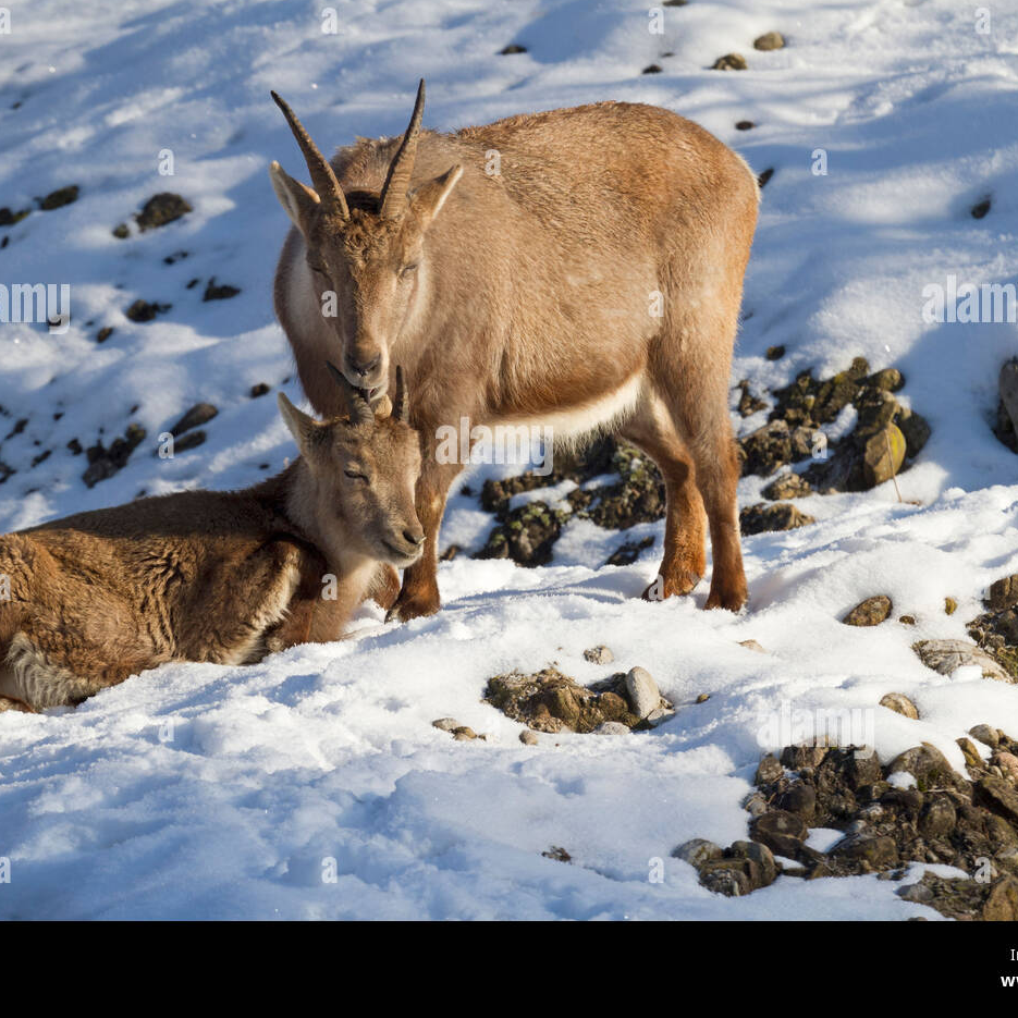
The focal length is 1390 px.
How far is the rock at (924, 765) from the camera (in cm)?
481.1
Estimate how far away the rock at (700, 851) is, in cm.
429.5
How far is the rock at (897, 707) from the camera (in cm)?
532.0
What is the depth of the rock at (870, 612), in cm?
664.8
